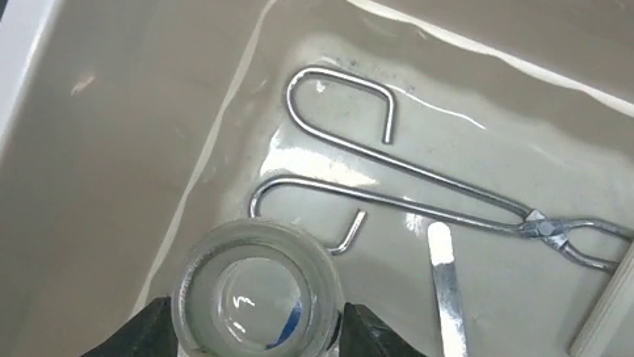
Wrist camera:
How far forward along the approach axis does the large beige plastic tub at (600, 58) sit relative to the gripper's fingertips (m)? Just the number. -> 0.115
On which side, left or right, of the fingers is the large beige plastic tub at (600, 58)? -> right
